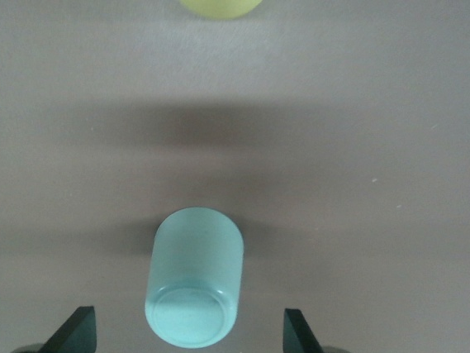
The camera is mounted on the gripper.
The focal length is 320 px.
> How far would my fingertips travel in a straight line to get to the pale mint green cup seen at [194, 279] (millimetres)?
28
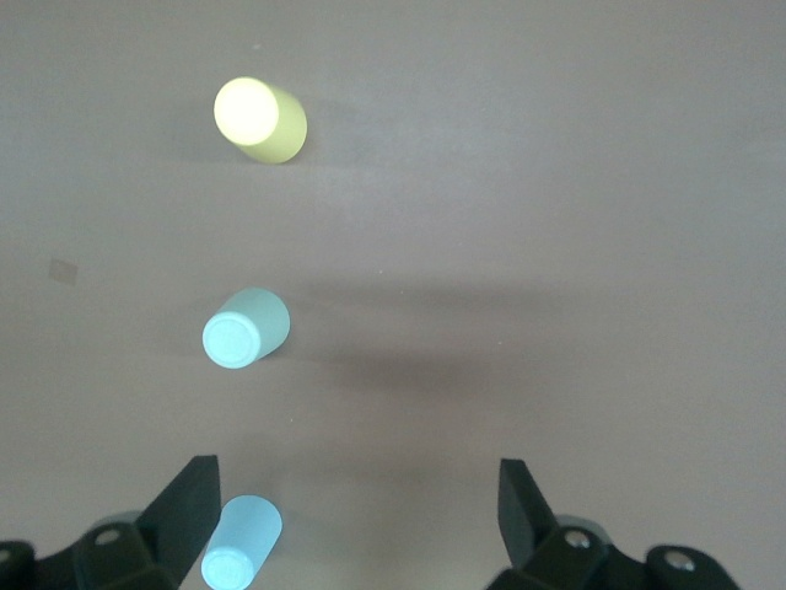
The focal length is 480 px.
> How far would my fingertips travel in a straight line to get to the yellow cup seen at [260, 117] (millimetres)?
345
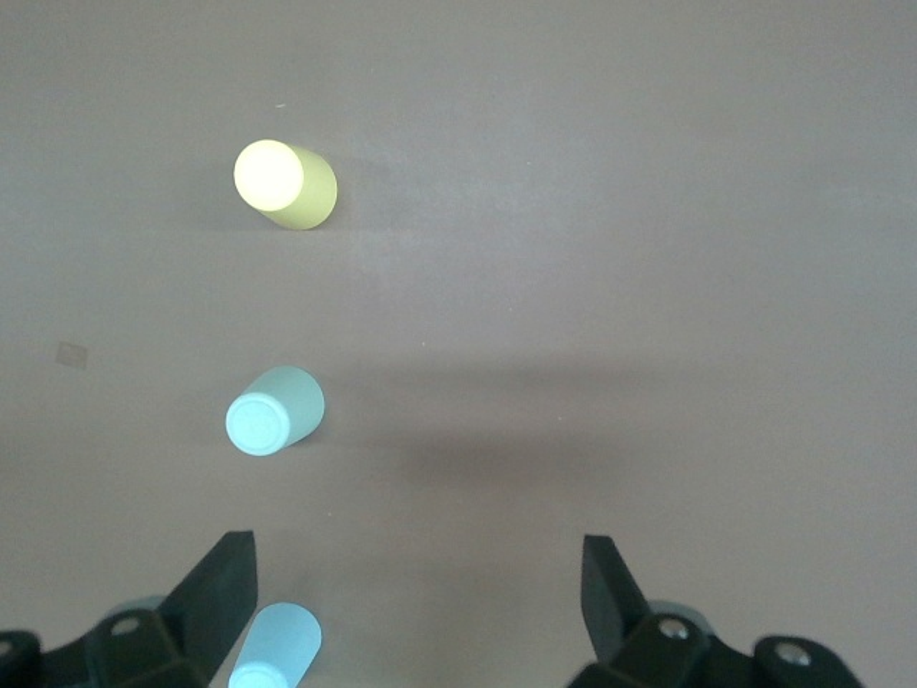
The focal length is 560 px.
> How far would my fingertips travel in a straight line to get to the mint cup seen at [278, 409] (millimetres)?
343
